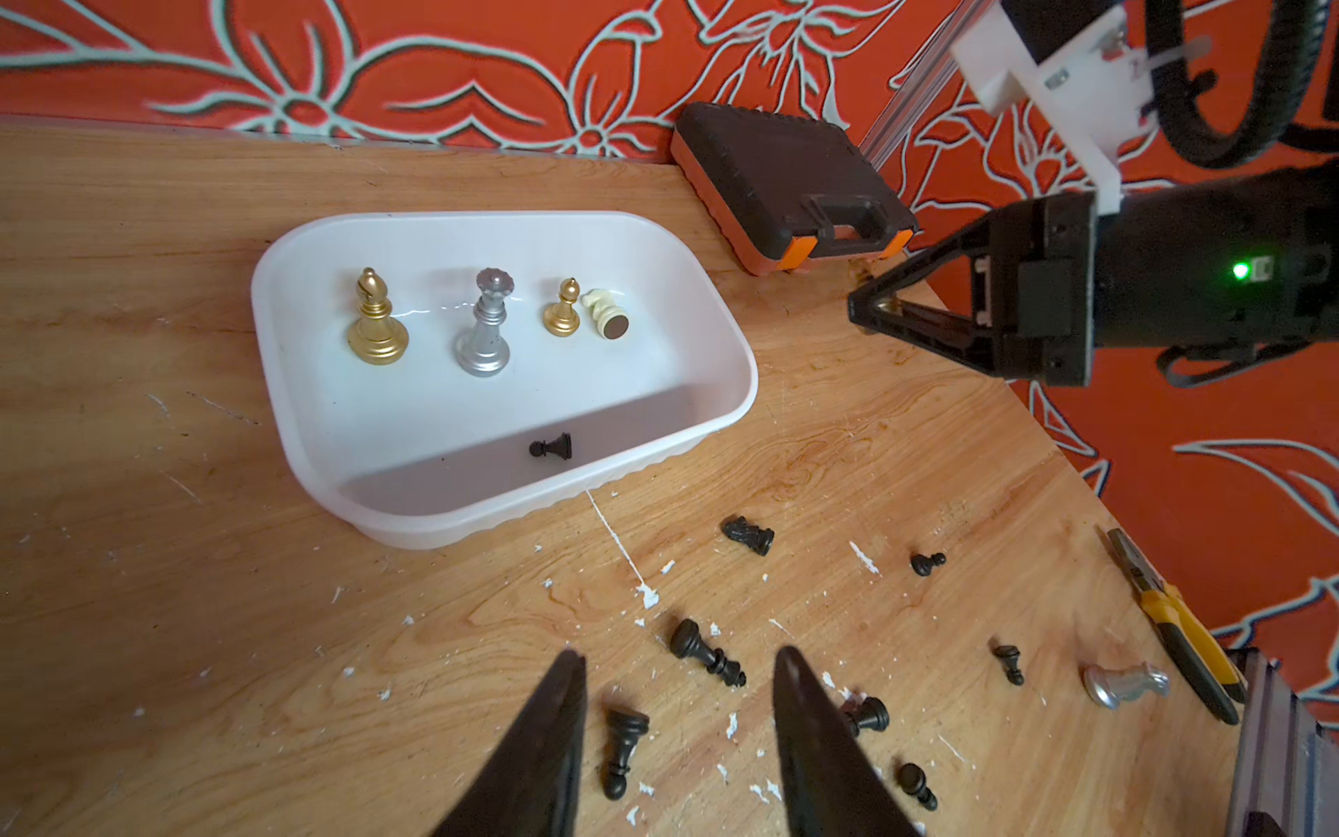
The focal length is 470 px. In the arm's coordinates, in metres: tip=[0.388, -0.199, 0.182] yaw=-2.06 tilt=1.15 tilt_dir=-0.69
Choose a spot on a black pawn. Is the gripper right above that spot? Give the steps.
Black pawn: at (551, 448)
Where the gripper would land: (538, 730)
Gap right in the image: about -0.016 m (as if seen from straight overhead; perspective puts the point's pixel right of the landing spot)
Gap up in the image: about 0.131 m
Image right, in the arm's axes = (cos(yaw), sin(yaw)) = (cos(-2.06), sin(-2.06)) = (-0.470, -0.883)
Image up, in the arm's axes = (-sin(yaw), cos(yaw)) = (0.883, -0.470)
Move = gap right * image right + gap up * image up = -0.016 * (-0.470, -0.883) + 0.131 * (0.883, -0.470) = (0.123, -0.047) m
Goal = tip + move = (0.388, -0.199) + (0.123, -0.047) = (0.511, -0.246) m
Distance to move = sqrt(0.123^2 + (-0.047)^2) = 0.132 m
Lined up (within 0.02 m)? 0.132 >= 0.02, so no
